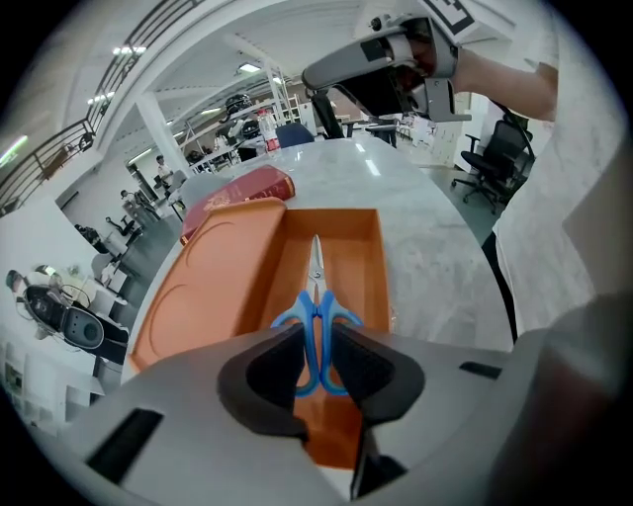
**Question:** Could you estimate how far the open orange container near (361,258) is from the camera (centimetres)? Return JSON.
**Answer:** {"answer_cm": 19.5}

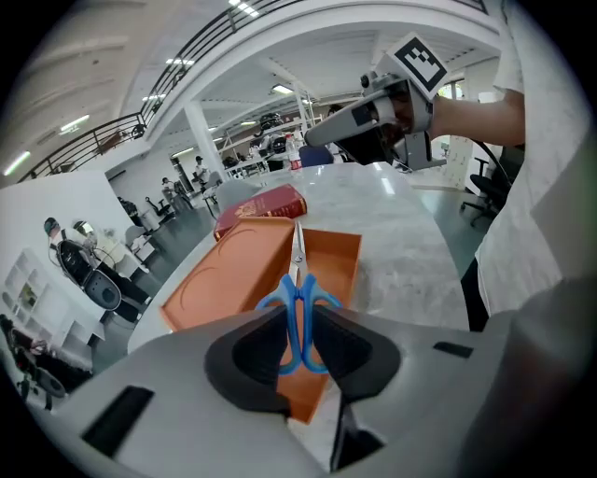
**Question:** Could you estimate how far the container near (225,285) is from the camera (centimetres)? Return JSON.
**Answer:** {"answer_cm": 18.8}

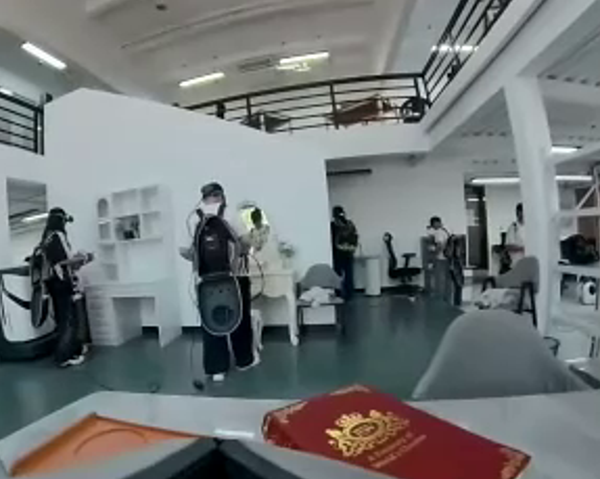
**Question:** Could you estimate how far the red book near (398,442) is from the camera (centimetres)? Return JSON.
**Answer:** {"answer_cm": 31.3}

